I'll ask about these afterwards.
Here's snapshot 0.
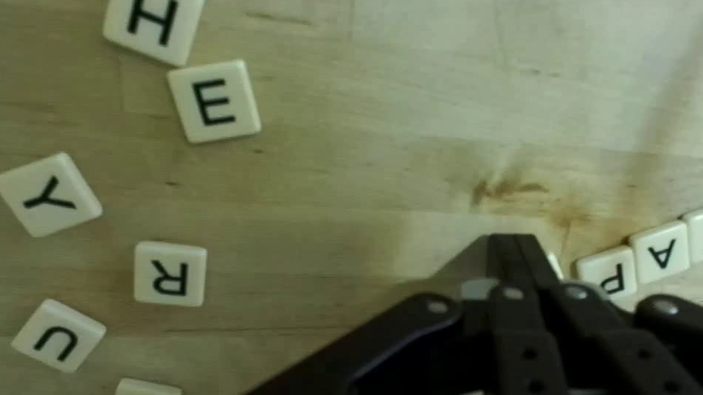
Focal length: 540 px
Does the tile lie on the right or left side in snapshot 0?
left
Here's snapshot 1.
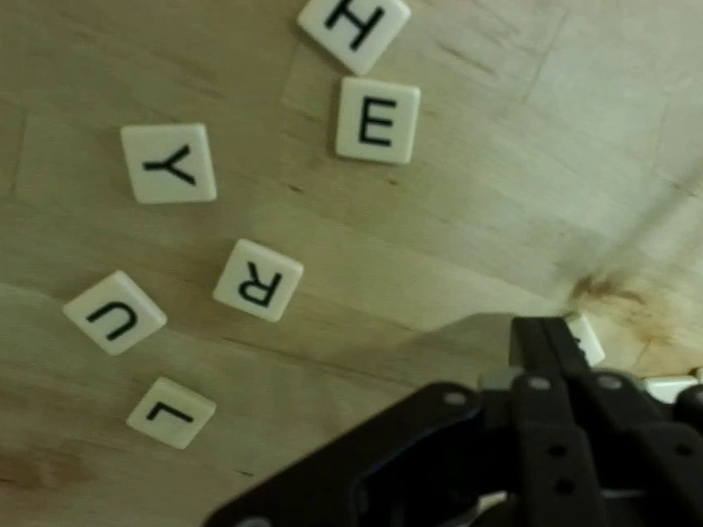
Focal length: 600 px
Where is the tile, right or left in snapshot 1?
left
